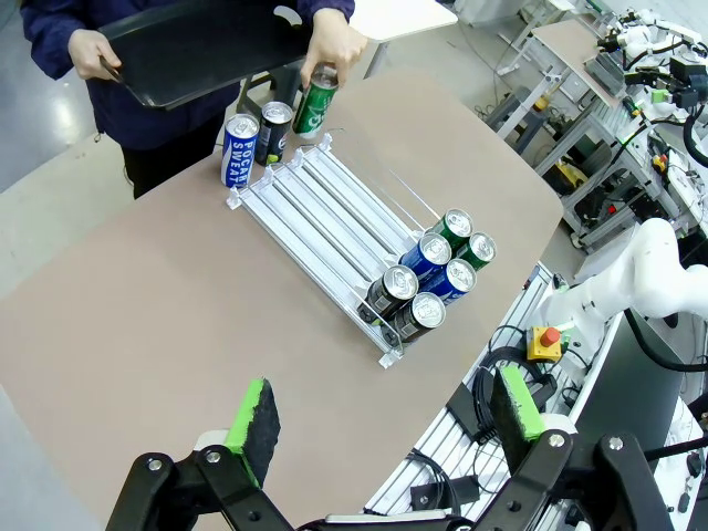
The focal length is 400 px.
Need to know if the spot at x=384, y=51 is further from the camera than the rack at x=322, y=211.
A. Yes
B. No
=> A
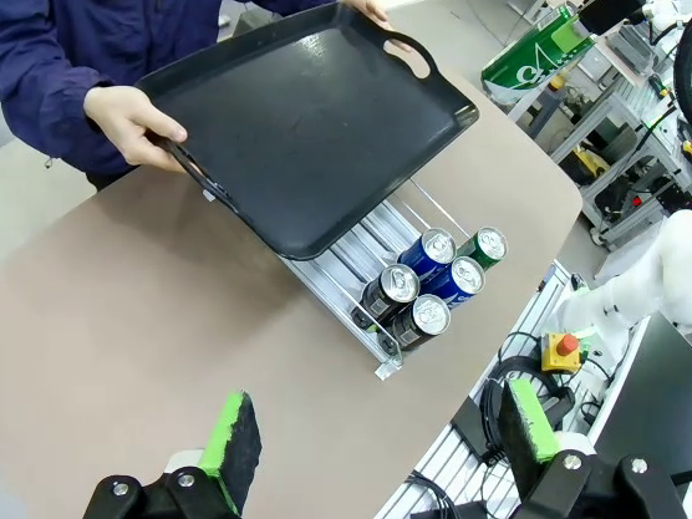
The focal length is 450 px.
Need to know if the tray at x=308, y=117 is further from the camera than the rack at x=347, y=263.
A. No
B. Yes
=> A
